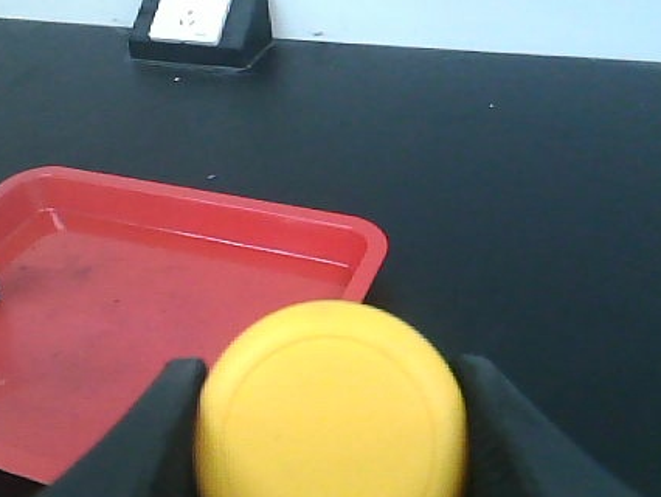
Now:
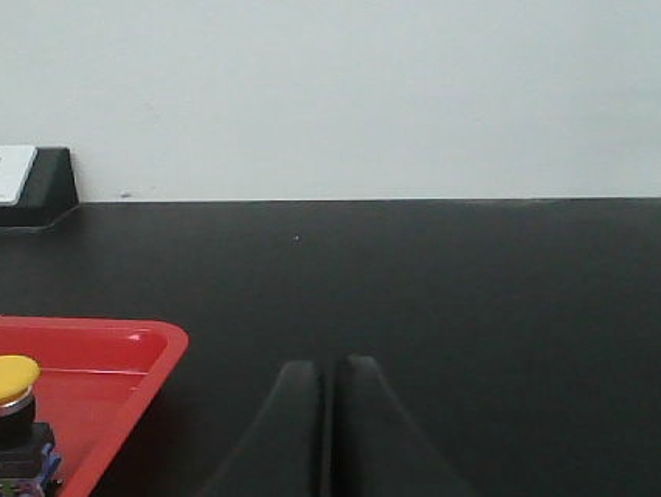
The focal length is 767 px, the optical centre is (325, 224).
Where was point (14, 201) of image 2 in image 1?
[216, 41]
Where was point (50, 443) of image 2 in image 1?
hidden
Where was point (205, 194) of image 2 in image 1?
[398, 39]
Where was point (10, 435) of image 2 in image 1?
hidden
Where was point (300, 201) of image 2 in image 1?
[496, 53]
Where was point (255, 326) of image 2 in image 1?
[447, 219]
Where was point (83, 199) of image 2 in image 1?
[277, 36]
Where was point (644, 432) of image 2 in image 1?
out of view
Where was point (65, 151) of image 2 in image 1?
out of view
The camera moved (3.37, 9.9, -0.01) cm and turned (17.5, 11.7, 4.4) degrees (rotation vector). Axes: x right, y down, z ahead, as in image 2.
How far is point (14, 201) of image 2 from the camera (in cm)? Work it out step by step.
Same point in image 1: (216, 41)
Lens distortion: small
Corrected for the turn = (216, 41) rotated by (-17.5, -11.7, -4.4) degrees = (48, 291)
Disparity in y = 291 - 201 = 90 px
Pixels from centre = 291 - 224 = 67 px
Depth = (focal length × move down - pixels from centre × move ahead) / disparity = (767 × 9.9 - 67 × (-0.01)) / 90 = (7593.3 - (-0.67)) / 90 = 7593.97 / 90 = 84.4 cm
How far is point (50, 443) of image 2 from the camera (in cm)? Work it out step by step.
Same point in image 1: hidden, so can't triangulate
Depth by eye ≈ 40.0 cm
